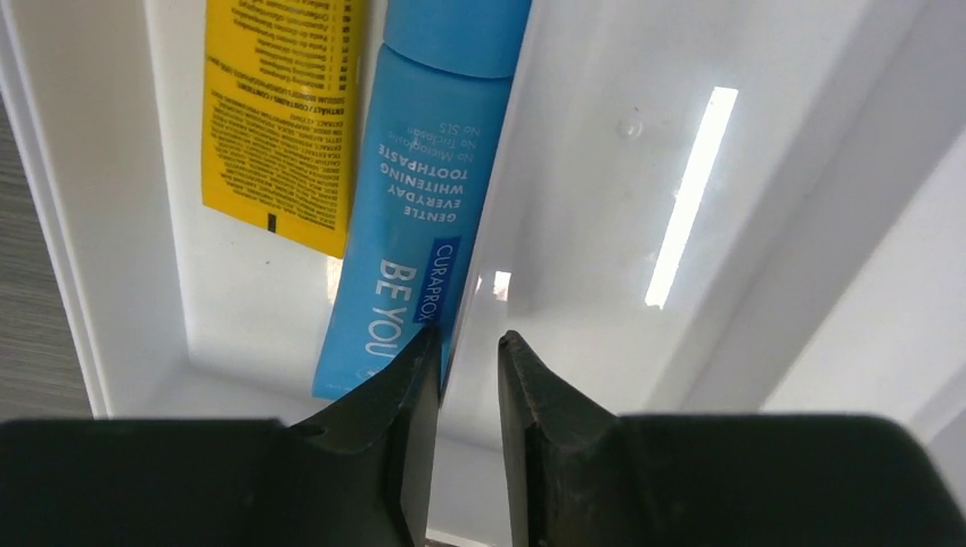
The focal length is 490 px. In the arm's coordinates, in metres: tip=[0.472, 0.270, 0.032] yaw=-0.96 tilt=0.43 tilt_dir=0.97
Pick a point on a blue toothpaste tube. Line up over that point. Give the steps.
Blue toothpaste tube: at (416, 194)
Going straight down, the gripper lands at: (474, 317)
Gap right in the image ≈ -0.009 m
Gap up in the image ≈ 0.049 m
Image right, in the arm's axes = (cos(yaw), sin(yaw)) = (cos(-0.96), sin(-0.96)) = (0.574, -0.819)
Image up, in the arm's axes = (-sin(yaw), cos(yaw)) = (0.819, 0.574)
Move = gap right × image right + gap up × image up = -0.009 × (0.574, -0.819) + 0.049 × (0.819, 0.574) = (0.035, 0.035) m
New position = tip + move = (0.472, 0.270) + (0.035, 0.035) = (0.507, 0.305) m
Distance to move = √(0.035² + 0.035²) = 0.049 m
Lined up already (within 0.02 m)? 0.049 ≥ 0.02, so no
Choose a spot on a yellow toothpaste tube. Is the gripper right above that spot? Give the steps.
Yellow toothpaste tube: at (280, 113)
Going straight down, the gripper lands at: (474, 317)
Gap right in the image ≈ -0.045 m
Gap up in the image ≈ 0.065 m
Image right, in the arm's axes = (cos(yaw), sin(yaw)) = (cos(-0.96), sin(-0.96)) = (0.574, -0.819)
Image up, in the arm's axes = (-sin(yaw), cos(yaw)) = (0.819, 0.574)
Move = gap right × image right + gap up × image up = -0.045 × (0.574, -0.819) + 0.065 × (0.819, 0.574) = (0.027, 0.074) m
New position = tip + move = (0.472, 0.270) + (0.027, 0.074) = (0.499, 0.344) m
Distance to move = √(0.027² + 0.074²) = 0.079 m
Lined up (within 0.02 m)? 0.079 ≥ 0.02, so no
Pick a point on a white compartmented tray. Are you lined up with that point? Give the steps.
White compartmented tray: at (797, 228)
Going straight down, the gripper lands at: (474, 317)
Gap right in the image ≈ 0.088 m
Gap up in the image ≈ 0.037 m
Image right, in the arm's axes = (cos(yaw), sin(yaw)) = (cos(-0.96), sin(-0.96)) = (0.574, -0.819)
Image up, in the arm's axes = (-sin(yaw), cos(yaw)) = (0.819, 0.574)
Move = gap right × image right + gap up × image up = 0.088 × (0.574, -0.819) + 0.037 × (0.819, 0.574) = (0.081, -0.051) m
New position = tip + move = (0.472, 0.270) + (0.081, -0.051) = (0.553, 0.219) m
Distance to move = √(0.081² + (-0.051)²) = 0.096 m
Lined up (within 0.02 m)? 0.096 ≥ 0.02, so no
